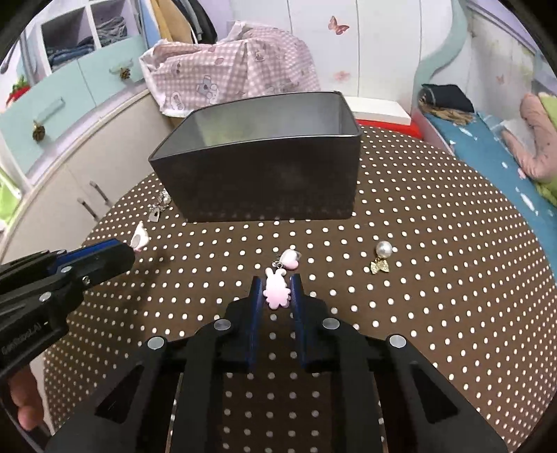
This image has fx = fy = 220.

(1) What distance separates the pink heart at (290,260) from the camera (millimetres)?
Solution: About 135 millimetres from the camera.
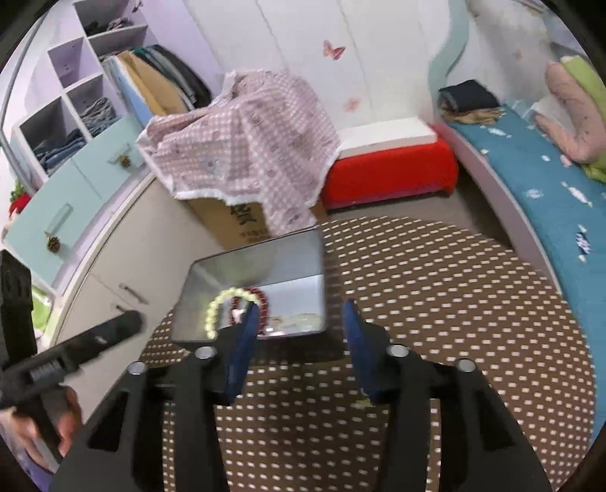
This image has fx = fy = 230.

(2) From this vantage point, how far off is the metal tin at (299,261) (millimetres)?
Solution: 232 millimetres.
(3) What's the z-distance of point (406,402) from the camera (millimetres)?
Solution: Estimated at 51 millimetres.
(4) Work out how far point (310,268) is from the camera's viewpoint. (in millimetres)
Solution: Roughly 240 millimetres.
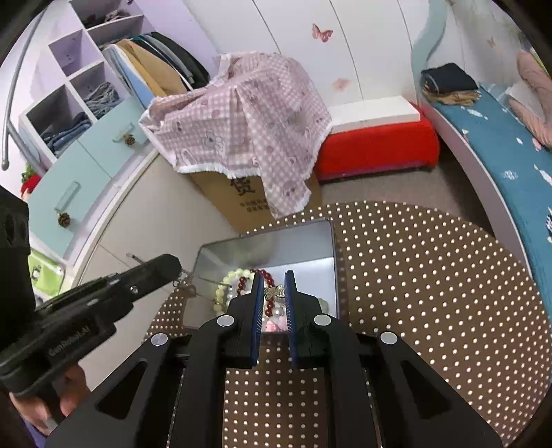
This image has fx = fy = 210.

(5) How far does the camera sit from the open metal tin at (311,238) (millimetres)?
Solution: 200 millimetres from the camera.
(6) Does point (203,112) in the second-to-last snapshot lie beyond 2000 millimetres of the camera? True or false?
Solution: false
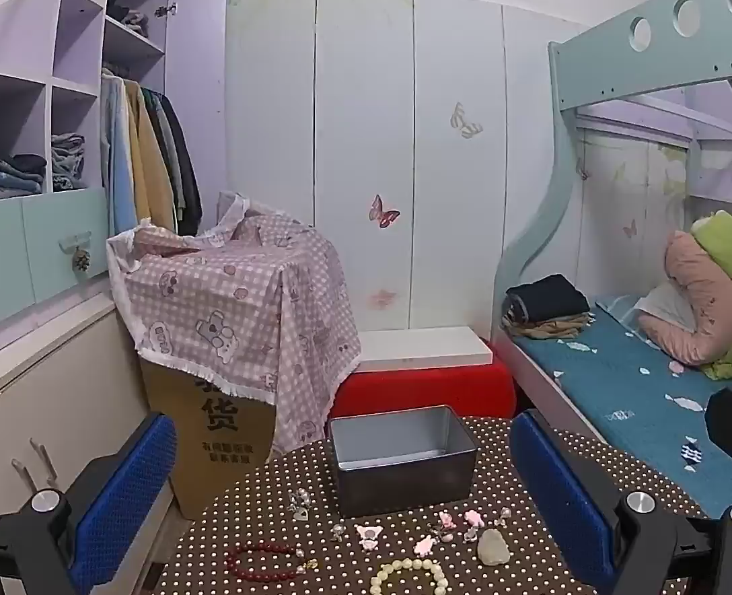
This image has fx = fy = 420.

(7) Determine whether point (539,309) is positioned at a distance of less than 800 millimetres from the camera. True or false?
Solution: false
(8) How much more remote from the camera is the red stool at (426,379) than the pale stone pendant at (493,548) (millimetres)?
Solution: The red stool at (426,379) is farther by 1154 millimetres.
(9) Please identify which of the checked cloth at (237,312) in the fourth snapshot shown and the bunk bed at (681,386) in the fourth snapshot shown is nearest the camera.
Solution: The nearer one is the checked cloth.
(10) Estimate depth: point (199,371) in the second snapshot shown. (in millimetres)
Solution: It's about 65 millimetres away.
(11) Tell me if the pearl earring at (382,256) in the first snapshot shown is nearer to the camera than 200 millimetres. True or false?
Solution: true
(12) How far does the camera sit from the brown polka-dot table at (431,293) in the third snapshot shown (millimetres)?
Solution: I'd estimate 154 millimetres.
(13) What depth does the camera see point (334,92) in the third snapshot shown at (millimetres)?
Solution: It's roughly 1097 millimetres from the lens.
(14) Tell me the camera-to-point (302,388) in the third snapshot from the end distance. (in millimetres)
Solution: Its depth is about 178 millimetres.
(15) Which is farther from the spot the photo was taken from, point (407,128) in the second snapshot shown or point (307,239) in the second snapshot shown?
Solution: Farther: point (407,128) in the second snapshot shown
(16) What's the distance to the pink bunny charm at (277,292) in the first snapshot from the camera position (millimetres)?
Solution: The pink bunny charm at (277,292) in the first snapshot sits about 124 millimetres away.
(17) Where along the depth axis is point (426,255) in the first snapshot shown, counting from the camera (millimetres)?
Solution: 127 millimetres or so.
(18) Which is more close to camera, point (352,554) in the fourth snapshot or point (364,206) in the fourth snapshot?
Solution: Going with point (352,554) in the fourth snapshot.
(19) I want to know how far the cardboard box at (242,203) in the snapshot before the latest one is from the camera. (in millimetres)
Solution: About 1010 millimetres from the camera.
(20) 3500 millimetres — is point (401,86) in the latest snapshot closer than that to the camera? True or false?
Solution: true
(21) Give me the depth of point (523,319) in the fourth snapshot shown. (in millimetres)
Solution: I'd estimate 1532 millimetres.
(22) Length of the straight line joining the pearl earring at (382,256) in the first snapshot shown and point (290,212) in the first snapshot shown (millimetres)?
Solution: I'd say 73 millimetres.
